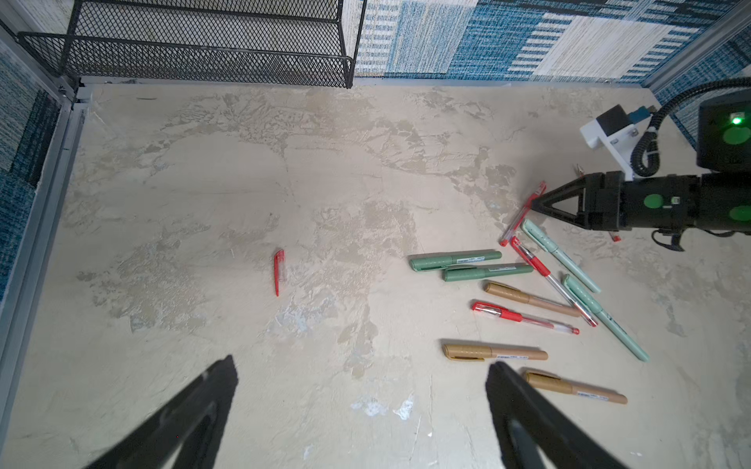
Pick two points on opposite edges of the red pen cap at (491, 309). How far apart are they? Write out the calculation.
Actual size: about 6.8 cm
Edge pixels: (473, 304), (522, 318)
Size in pixels = sqrt((522 - 473)^2 + (318 - 304)^2) = 51 px
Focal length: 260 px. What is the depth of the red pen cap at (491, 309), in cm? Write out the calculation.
Distance from the camera = focal length * actual size / size in pixels = 260 * 6.8 / 51 = 34.7 cm
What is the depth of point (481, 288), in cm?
35.6
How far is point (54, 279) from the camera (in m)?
0.28
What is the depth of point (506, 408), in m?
0.09
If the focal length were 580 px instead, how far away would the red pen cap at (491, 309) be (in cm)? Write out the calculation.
Distance from the camera = focal length * actual size / size in pixels = 580 * 6.8 / 51 = 77.3 cm
